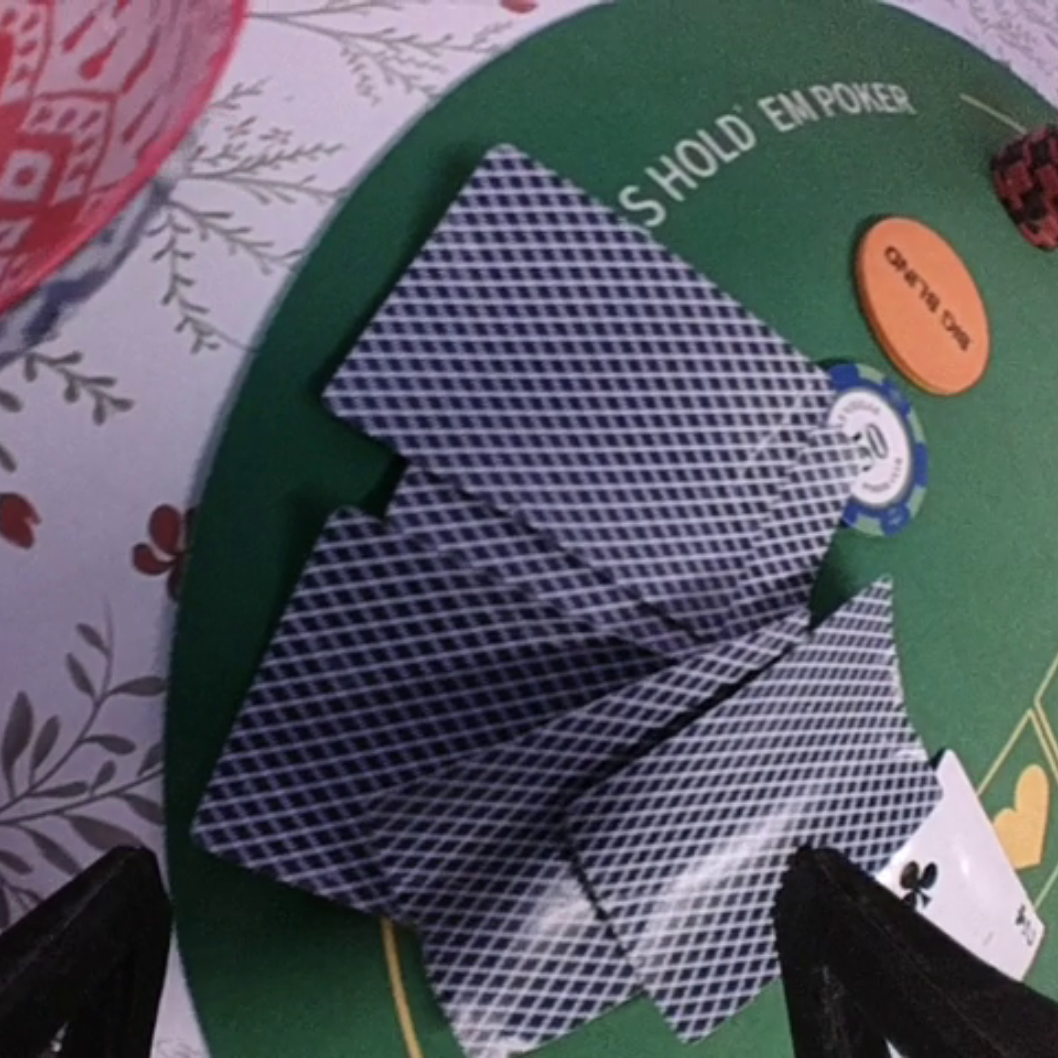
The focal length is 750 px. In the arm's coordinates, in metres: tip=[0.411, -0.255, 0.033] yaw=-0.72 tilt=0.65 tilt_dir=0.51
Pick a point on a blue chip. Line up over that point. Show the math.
Blue chip: at (871, 408)
Going straight down, the gripper lands at: (446, 862)
Offset right in the picture ~ 0.099 m
Offset up in the picture ~ 0.086 m
Picture right, in the arm's axes = (cos(yaw), sin(yaw)) = (cos(-0.72), sin(-0.72)) = (0.752, -0.659)
Picture up, in the arm's axes = (-sin(yaw), cos(yaw)) = (0.659, 0.752)
Move = offset right * picture right + offset up * picture up = 0.099 * (0.752, -0.659) + 0.086 * (0.659, 0.752) = (0.131, -0.001) m
New position = tip + move = (0.411, -0.255) + (0.131, -0.001) = (0.542, -0.256) m
Distance to move = sqrt(0.131**2 + (-0.001)**2) = 0.131 m
Lined up to begin with (within 0.02 m)? 0.131 >= 0.02, so no
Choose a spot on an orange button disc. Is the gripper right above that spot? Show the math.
Orange button disc: at (922, 303)
Going straight down, the gripper lands at: (446, 862)
Offset right in the picture ~ 0.125 m
Offset up in the picture ~ 0.117 m
Picture right, in the arm's axes = (cos(yaw), sin(yaw)) = (cos(-0.72), sin(-0.72)) = (0.752, -0.659)
Picture up, in the arm's axes = (-sin(yaw), cos(yaw)) = (0.659, 0.752)
Move = offset right * picture right + offset up * picture up = 0.125 * (0.752, -0.659) + 0.117 * (0.659, 0.752) = (0.171, 0.006) m
New position = tip + move = (0.411, -0.255) + (0.171, 0.006) = (0.582, -0.249) m
Distance to move = sqrt(0.171**2 + 0.006**2) = 0.171 m
Lined up (within 0.02 m)? 0.171 >= 0.02, so no
